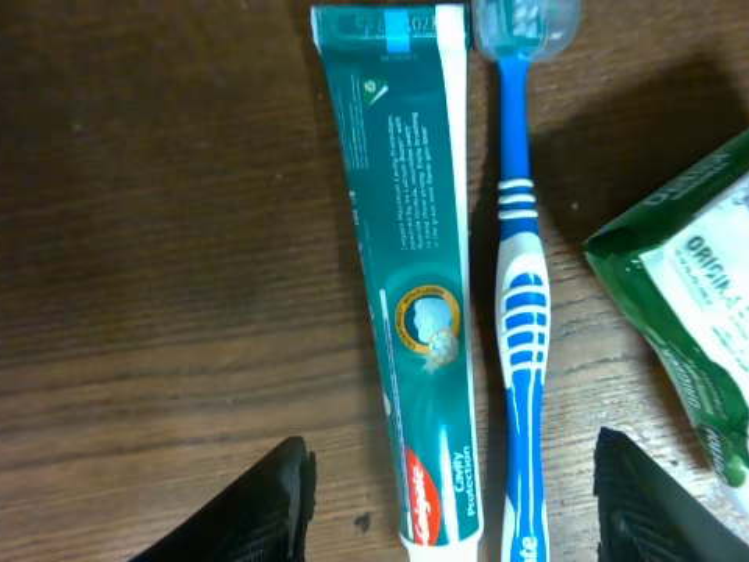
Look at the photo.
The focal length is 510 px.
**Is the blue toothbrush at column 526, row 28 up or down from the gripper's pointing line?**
up

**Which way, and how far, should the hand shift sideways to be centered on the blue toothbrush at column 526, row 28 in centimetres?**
right by 2.0 cm

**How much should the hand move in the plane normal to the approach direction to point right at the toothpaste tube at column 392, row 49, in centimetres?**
left by 0.9 cm, up by 7.1 cm

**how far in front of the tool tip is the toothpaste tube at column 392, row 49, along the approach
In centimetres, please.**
4.9 cm

